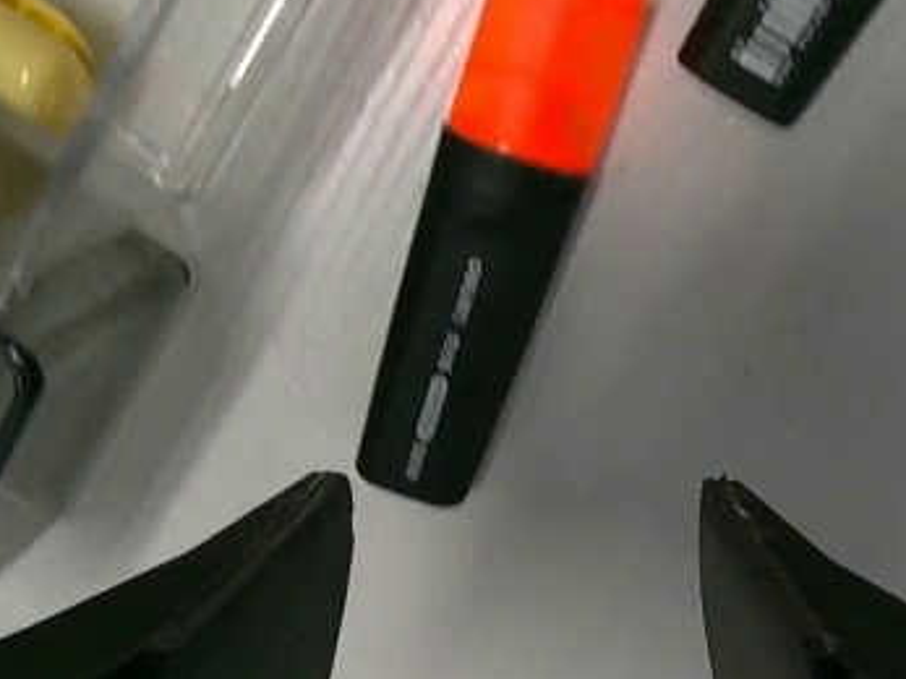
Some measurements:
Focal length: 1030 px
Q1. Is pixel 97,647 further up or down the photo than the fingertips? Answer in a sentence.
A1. Pixel 97,647 is further down in the photo.

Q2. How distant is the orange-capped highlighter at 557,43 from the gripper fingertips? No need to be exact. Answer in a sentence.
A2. The fingertips are 8 centimeters from the orange-capped highlighter at 557,43.

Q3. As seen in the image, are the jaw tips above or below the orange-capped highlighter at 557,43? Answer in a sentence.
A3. In the image, the jaw tips are below the orange-capped highlighter at 557,43.

